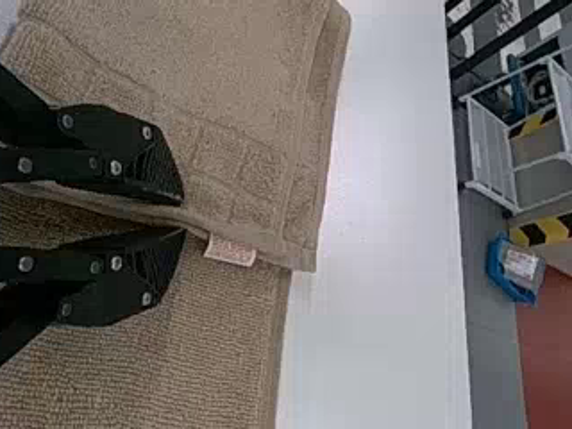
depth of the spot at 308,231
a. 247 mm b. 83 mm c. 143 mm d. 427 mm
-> a.
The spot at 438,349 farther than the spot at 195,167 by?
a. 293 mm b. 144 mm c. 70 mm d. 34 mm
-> c.
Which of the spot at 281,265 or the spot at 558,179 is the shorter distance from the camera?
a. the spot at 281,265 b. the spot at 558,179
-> a.
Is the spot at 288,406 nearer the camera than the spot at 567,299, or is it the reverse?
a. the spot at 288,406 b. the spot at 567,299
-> a.
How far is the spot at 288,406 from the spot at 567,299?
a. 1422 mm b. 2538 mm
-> b.
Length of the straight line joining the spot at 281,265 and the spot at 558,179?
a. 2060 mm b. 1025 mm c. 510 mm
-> a.
